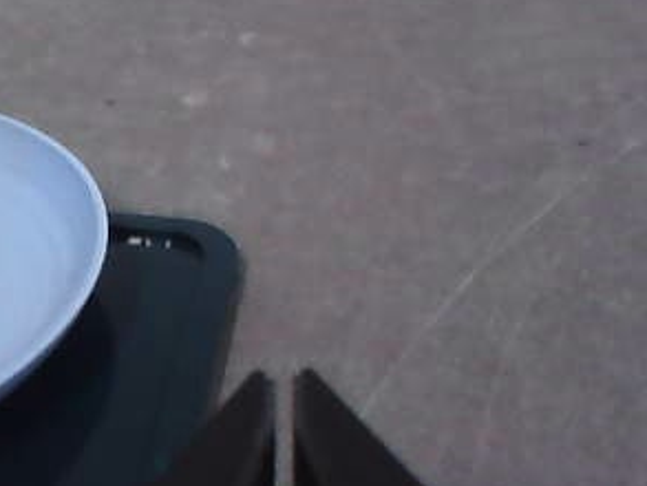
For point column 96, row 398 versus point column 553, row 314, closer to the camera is point column 96, row 398.
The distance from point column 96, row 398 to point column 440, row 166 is 8.0in.
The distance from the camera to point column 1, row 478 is 10.8in.
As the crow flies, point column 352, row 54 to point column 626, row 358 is 10.1in.
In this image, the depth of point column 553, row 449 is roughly 12.1in.
